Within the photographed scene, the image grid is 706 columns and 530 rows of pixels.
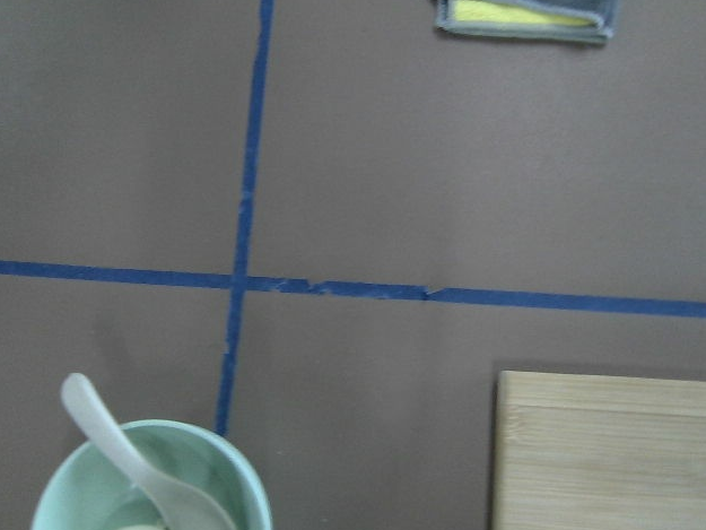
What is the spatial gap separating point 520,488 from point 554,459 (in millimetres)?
28

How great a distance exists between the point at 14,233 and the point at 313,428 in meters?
0.261

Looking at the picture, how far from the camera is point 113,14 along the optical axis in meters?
0.402

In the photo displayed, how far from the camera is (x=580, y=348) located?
348 millimetres

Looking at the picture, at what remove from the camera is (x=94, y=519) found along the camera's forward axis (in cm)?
33.7

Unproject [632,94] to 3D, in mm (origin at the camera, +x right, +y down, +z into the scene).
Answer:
(198, -121, 368)

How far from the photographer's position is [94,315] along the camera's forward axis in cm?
37.2

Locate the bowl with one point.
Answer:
(238, 479)

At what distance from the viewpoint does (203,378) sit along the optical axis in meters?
0.362

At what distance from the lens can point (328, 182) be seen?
0.374 m

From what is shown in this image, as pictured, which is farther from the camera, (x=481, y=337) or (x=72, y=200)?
(x=72, y=200)

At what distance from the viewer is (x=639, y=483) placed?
1.050ft

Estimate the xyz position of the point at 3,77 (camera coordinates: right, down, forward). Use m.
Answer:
(-0.268, -0.144, 0.401)

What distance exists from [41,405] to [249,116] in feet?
0.825

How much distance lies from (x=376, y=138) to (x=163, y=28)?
0.608 ft

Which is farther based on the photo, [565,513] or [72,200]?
[72,200]

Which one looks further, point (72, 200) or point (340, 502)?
point (72, 200)

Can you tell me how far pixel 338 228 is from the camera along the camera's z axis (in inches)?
14.55
